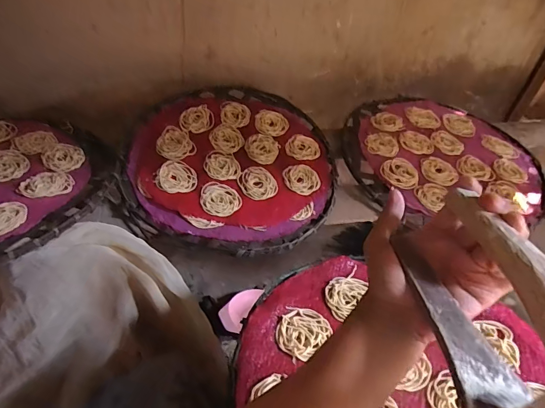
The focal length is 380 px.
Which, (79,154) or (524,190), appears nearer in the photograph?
(79,154)

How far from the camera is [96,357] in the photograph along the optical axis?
46.1 cm

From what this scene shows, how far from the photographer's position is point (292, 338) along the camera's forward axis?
0.42 metres

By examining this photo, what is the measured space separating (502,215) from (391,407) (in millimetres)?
228

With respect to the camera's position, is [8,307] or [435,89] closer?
[8,307]

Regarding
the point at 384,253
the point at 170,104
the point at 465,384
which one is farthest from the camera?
the point at 170,104

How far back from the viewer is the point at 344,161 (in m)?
0.76

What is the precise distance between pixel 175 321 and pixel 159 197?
0.20 m

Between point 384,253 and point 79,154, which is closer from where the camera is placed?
point 384,253

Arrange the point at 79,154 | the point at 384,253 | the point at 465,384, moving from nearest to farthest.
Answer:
1. the point at 465,384
2. the point at 384,253
3. the point at 79,154

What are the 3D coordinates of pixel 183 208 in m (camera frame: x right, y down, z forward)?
(-0.147, 0.007, 0.611)

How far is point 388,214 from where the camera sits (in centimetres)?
35.2

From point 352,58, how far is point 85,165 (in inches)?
27.27

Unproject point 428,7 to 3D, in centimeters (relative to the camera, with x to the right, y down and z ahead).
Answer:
(37.0, -46.8, 93.1)

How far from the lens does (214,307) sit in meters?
0.87

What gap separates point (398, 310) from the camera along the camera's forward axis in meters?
0.31

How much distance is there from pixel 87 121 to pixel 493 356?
41.78 inches

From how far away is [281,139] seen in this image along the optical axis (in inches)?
29.76

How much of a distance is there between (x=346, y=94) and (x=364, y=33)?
15.5cm

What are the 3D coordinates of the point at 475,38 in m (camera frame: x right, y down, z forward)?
(0.518, -0.425, 1.007)

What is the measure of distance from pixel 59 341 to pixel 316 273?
32.8 centimetres

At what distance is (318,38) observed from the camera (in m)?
0.92

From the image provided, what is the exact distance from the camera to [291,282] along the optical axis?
1.584 ft
